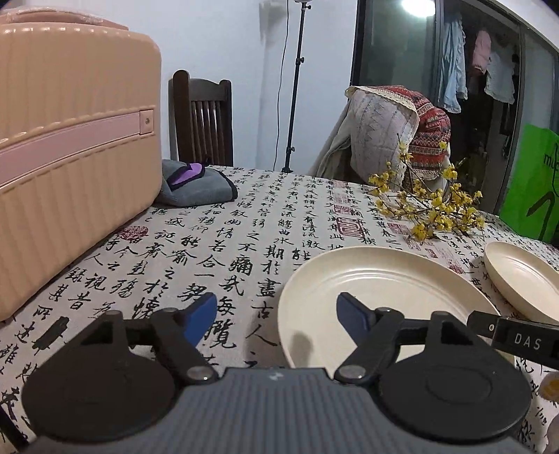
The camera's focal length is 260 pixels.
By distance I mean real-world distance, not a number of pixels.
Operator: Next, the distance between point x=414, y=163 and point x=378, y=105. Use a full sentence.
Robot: The distance of point x=414, y=163 from point x=378, y=105 is about 0.276 m.
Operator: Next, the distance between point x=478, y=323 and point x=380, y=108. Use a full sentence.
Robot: The distance of point x=478, y=323 from point x=380, y=108 is about 0.968 m.
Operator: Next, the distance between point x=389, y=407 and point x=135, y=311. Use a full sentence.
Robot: The distance of point x=389, y=407 from point x=135, y=311 is about 0.201 m.
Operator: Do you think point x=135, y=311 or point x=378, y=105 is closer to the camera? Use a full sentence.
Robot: The nearer to the camera, of point x=135, y=311 and point x=378, y=105, is point x=135, y=311.
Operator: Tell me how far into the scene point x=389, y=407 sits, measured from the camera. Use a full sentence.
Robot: Seen from the camera, point x=389, y=407 lies at a depth of 0.044 m.
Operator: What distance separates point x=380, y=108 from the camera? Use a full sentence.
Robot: Point x=380, y=108 lies at roughly 0.897 m from the camera.
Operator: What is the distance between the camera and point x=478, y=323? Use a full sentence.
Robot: The z-distance from the camera to point x=478, y=323 is 0.150 m.
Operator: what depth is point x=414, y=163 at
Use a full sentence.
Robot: The estimated depth of point x=414, y=163 from the camera is 0.937 m.
